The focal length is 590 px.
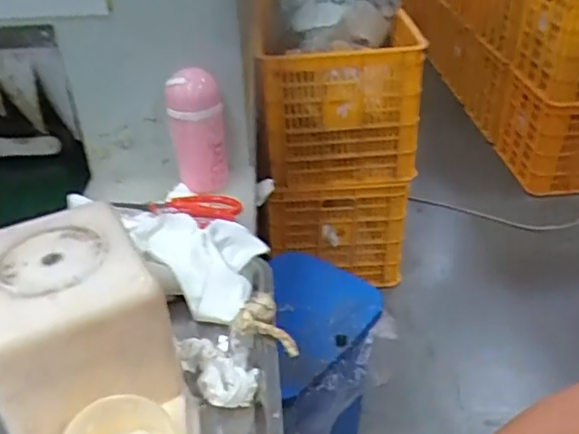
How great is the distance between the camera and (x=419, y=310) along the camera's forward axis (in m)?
1.719

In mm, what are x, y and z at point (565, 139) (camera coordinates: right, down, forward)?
(932, -263, 1979)

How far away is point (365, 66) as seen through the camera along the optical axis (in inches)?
52.25

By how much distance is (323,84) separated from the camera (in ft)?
4.835

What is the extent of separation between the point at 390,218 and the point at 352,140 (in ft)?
1.002

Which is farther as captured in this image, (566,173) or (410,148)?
(566,173)

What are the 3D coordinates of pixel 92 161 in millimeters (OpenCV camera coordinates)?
(-302, -86, 898)

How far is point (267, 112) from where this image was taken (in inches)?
61.96

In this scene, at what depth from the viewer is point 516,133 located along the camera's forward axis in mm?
2008

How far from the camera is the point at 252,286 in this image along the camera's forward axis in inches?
26.11

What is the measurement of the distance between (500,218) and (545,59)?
58.2 centimetres

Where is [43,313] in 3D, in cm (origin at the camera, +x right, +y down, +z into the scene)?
(-16.9, 6.6, 40.3)

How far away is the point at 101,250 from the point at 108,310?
0.216 ft

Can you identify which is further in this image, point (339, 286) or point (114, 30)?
point (339, 286)

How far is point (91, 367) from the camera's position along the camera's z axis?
0.418m

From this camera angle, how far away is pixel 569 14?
1836mm

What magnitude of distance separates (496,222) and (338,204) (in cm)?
79.8

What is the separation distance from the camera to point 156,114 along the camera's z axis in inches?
33.61

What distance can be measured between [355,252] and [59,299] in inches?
56.66

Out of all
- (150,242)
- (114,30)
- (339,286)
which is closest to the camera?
(150,242)

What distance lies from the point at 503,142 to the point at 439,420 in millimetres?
1353

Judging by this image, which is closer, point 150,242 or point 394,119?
point 150,242

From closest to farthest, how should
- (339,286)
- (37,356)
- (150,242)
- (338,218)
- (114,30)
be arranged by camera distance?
1. (37,356)
2. (150,242)
3. (114,30)
4. (339,286)
5. (338,218)
